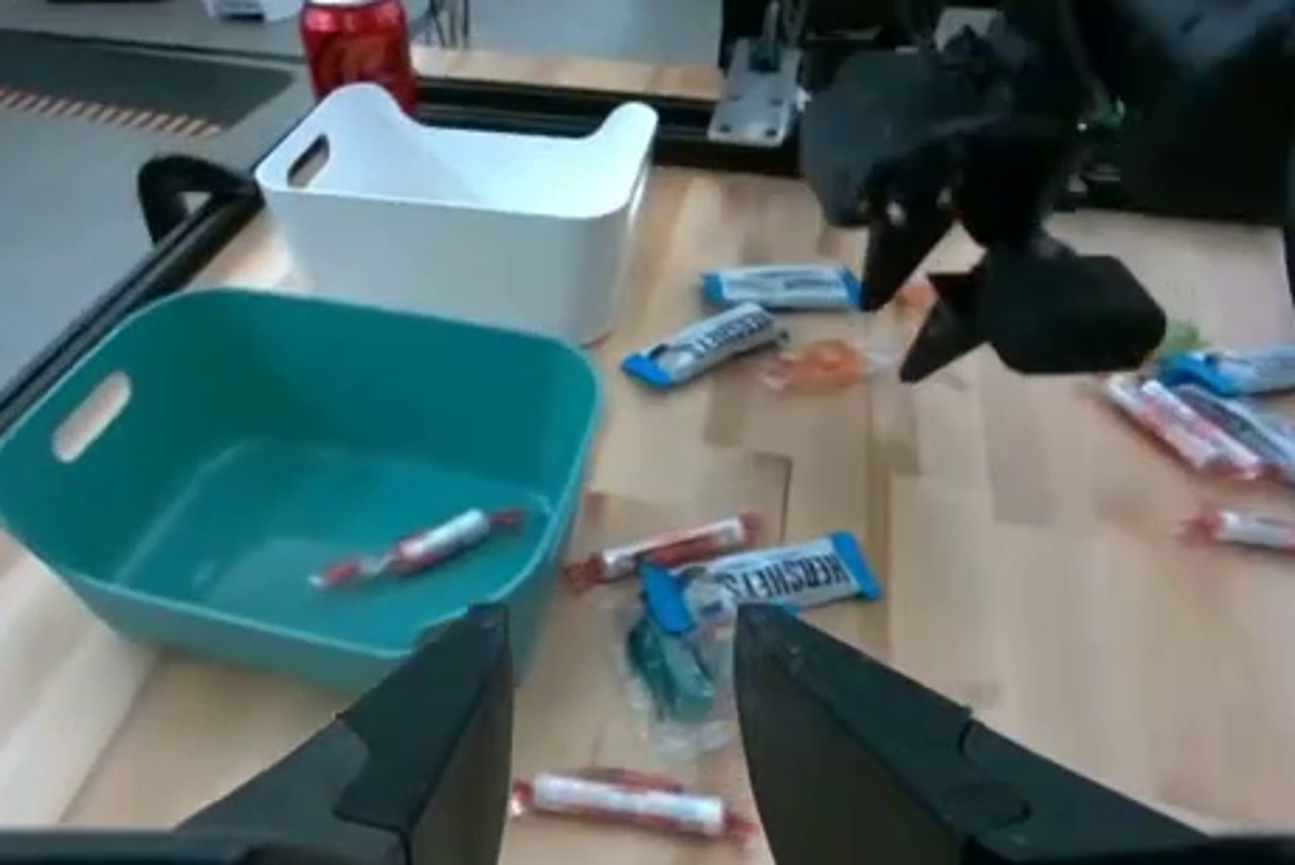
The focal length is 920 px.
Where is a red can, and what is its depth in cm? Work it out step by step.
Location: (356, 21)
Edge pixels: (307, 53), (407, 39)
Apparent span = √((407 − 307)² + (53 − 39)²) = 101 px
Physical span ≈ 6.1 cm
Distance = focal length × physical span / apparent span = 920 × 6.1 / 101 = 55.6 cm
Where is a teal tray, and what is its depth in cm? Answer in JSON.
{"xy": [325, 421], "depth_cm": 41.6}
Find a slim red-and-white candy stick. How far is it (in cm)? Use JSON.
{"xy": [1220, 525], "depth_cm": 37.7}
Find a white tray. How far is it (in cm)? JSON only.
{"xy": [451, 221], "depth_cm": 43.8}
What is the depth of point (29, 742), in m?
0.33
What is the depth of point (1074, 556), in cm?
37.6
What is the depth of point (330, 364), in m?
0.40
